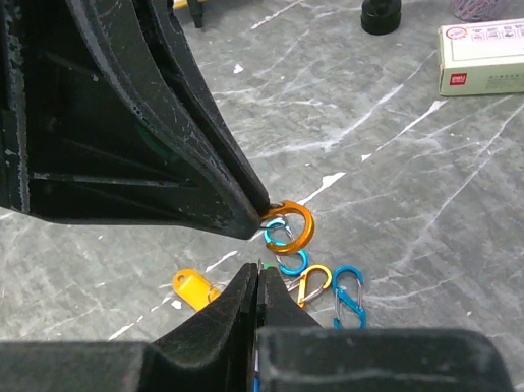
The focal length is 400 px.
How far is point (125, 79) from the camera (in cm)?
8.9
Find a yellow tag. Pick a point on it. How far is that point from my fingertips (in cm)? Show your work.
Where the fingertips would meet: pixel (267, 269), depth ≈ 14.9 cm
Yellow tag: pixel (190, 285), depth ≈ 31.8 cm
Ahead = object depth − fingertip depth = 31.8 − 14.9 = 16.9 cm
Right of the fingertips ≈ -6.5 cm
Down from the fingertips ≈ 3.2 cm
Straight-line distance = √(ahead² + right² + down²) = √(16.9² + (-6.5)² + 3.2²) = 18.4 cm
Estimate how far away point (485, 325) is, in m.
0.27
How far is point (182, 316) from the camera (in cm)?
31.1
